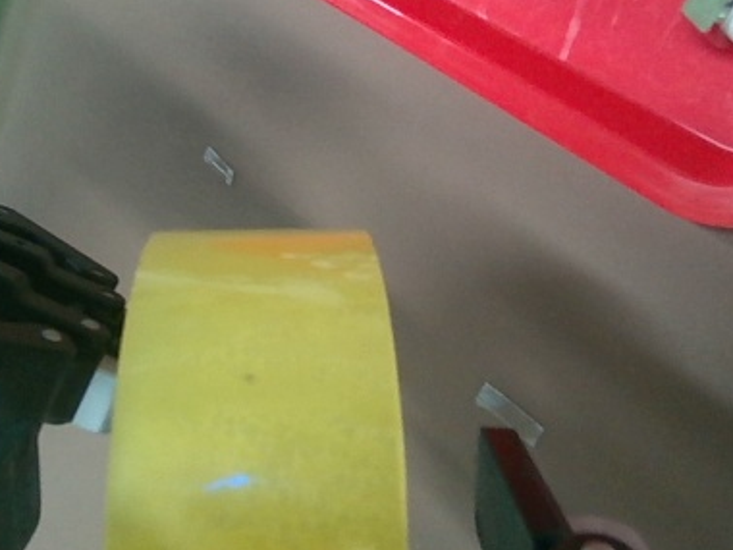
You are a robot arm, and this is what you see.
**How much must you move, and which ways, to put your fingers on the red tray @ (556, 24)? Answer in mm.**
right: 109 mm, up: 103 mm, forward: 149 mm

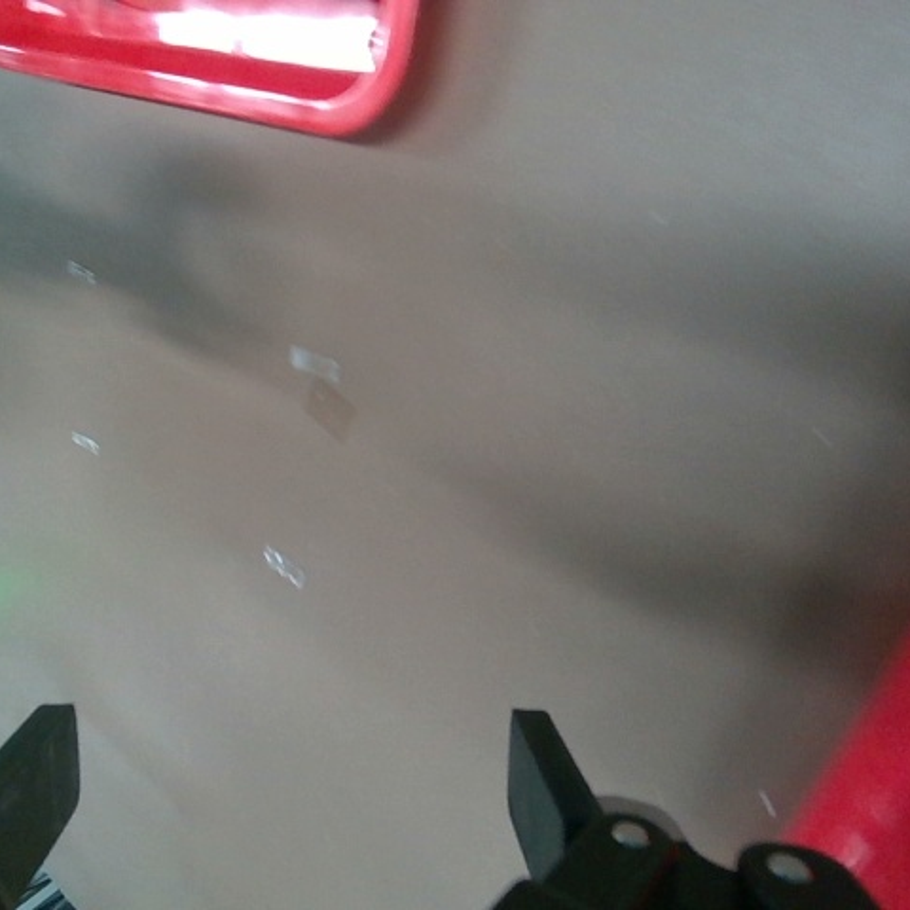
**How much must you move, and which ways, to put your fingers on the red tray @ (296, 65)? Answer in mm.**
left: 11 mm, up: 215 mm, forward: 188 mm

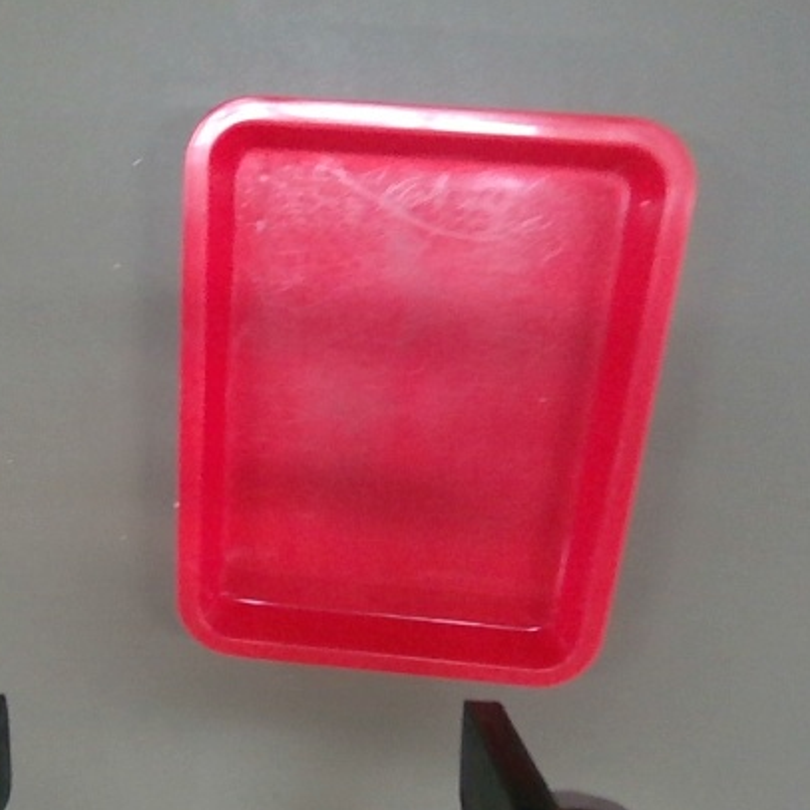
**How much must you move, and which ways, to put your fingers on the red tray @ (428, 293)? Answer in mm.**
right: 91 mm, up: 109 mm, forward: 294 mm

